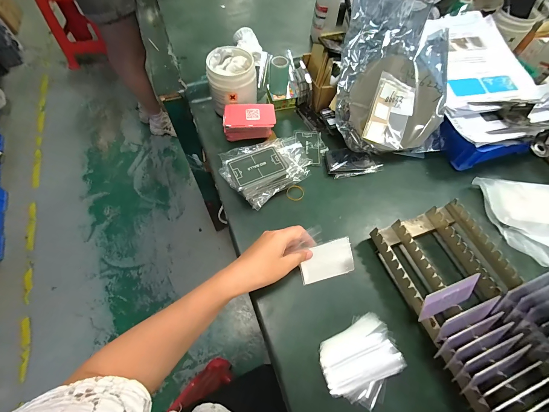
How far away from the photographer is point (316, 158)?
490 mm

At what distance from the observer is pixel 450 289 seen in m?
0.311

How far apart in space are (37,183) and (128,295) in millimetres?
822

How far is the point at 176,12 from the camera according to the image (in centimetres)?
67.5

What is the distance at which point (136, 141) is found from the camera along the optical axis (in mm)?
1444

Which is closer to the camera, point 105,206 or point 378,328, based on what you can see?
point 378,328

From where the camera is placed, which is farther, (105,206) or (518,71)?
(105,206)

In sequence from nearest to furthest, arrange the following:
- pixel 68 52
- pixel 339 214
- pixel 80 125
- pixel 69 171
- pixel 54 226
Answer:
pixel 339 214
pixel 54 226
pixel 69 171
pixel 80 125
pixel 68 52

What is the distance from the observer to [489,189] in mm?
425

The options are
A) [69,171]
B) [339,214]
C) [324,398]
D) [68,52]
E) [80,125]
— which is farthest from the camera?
[68,52]

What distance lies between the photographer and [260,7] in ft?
2.458

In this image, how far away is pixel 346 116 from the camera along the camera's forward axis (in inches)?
18.48

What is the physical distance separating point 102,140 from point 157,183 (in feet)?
1.598

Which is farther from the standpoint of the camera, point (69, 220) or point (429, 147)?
point (69, 220)

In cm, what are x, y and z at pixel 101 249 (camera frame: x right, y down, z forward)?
(-79.8, 20.2, 113.9)

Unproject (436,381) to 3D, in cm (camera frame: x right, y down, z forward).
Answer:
(21.7, 23.4, 33.0)

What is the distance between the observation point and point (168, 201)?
125.8cm

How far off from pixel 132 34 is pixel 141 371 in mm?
1219

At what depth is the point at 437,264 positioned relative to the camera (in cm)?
40.8

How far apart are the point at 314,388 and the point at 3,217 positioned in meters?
1.606

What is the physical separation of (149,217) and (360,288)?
1122 mm

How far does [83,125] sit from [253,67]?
1.524m

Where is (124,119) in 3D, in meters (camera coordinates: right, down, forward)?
(-0.912, -0.526, 1.500)
